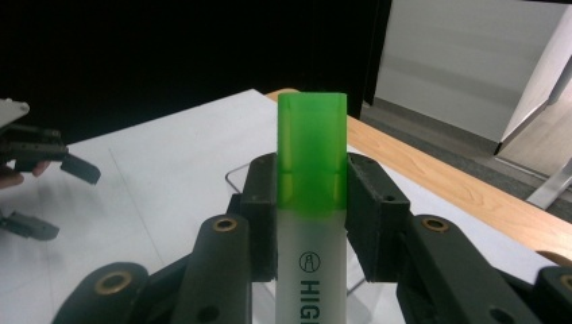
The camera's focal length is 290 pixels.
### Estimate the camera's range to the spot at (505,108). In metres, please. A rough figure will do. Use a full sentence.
Measured from the camera, the spot at (505,108) is 1.32 meters away.

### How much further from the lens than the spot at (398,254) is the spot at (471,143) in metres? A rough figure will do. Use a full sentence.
Subtracting the depth of the spot at (398,254) from that of the spot at (471,143) gives 1.41 meters.

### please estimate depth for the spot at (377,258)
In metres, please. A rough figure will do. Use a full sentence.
The estimated depth of the spot at (377,258) from the camera is 0.08 meters.

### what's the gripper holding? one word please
highlighter

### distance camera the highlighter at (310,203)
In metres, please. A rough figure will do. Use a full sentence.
The camera is separated from the highlighter at (310,203) by 0.09 meters.

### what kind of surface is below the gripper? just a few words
a white-covered table with a wooden edge

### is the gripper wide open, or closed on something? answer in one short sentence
it's closed on something.

